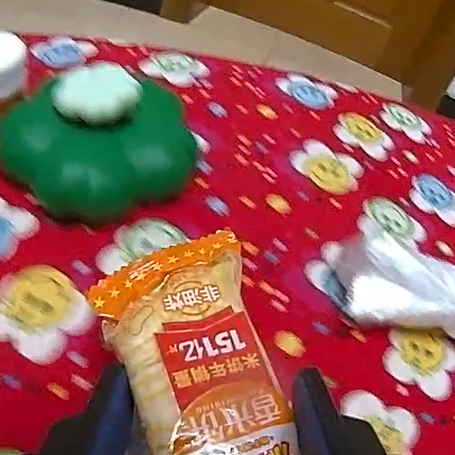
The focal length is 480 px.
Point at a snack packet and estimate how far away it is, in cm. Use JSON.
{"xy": [213, 409], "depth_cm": 10.9}
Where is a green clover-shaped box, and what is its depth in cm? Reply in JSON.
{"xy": [89, 172], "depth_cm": 18.8}
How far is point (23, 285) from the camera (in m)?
0.172
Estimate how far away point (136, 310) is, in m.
0.125
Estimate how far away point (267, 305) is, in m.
0.190
